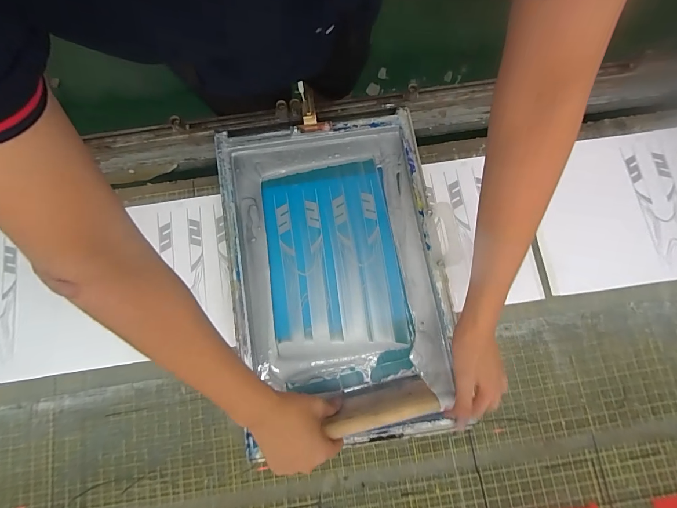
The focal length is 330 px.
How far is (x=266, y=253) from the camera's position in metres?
0.657

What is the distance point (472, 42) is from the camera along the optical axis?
1.563 m

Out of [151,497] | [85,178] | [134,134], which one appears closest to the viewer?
[85,178]

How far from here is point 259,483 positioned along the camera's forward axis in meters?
0.584

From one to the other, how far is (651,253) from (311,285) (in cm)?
68.0

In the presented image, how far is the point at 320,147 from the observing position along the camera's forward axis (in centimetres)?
69.3

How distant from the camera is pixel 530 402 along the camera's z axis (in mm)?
609

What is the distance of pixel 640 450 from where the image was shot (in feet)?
1.963

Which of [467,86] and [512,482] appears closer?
[512,482]

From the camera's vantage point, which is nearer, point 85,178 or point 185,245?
point 85,178

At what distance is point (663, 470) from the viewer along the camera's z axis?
0.591 meters

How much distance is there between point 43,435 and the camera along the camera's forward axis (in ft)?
1.967

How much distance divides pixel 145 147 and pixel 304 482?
2.378 ft

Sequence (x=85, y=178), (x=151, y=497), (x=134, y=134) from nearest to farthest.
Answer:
(x=85, y=178), (x=151, y=497), (x=134, y=134)

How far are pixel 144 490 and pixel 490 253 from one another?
0.690 metres

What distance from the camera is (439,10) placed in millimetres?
1547

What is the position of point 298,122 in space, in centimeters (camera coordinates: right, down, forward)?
(-8.3, -27.1, 68.7)

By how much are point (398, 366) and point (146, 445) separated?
476 mm

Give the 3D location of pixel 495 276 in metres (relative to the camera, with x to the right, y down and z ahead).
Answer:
(0.195, 0.028, 0.412)

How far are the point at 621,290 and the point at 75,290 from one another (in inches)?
33.96

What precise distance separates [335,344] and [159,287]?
1.202 ft

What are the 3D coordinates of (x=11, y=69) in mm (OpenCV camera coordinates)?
(-179, -101, 182)

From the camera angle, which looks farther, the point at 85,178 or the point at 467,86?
the point at 467,86
